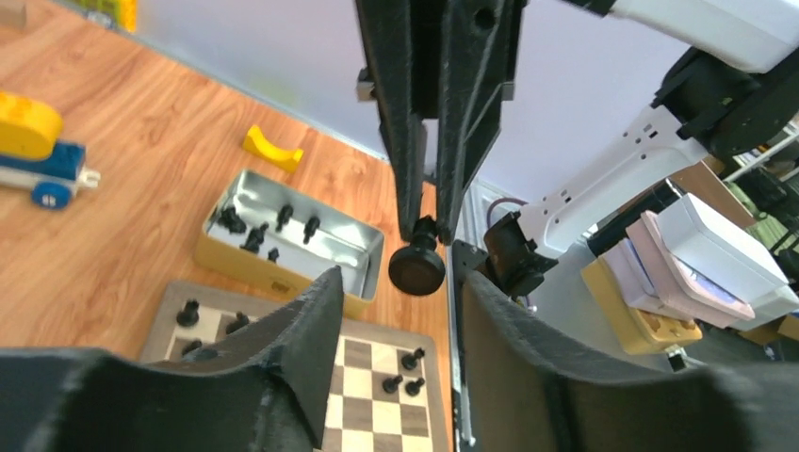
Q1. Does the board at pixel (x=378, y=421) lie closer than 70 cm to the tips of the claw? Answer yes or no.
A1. yes

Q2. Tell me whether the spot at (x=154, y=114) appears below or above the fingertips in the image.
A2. above

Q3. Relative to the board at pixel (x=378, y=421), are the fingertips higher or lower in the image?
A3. higher

